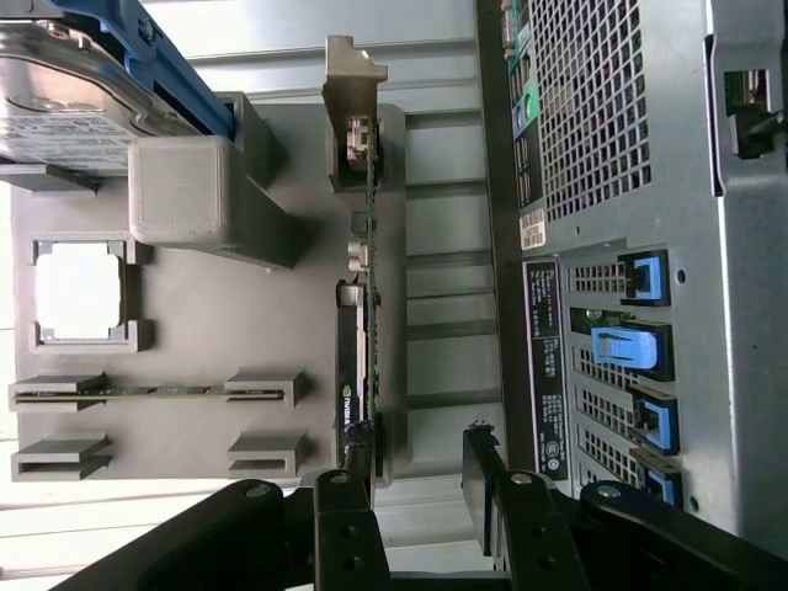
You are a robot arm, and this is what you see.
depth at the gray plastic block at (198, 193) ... 13 cm
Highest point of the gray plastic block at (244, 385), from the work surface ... 3 cm
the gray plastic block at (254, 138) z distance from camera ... 24 cm
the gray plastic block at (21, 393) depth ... 24 cm
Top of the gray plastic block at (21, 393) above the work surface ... 3 cm
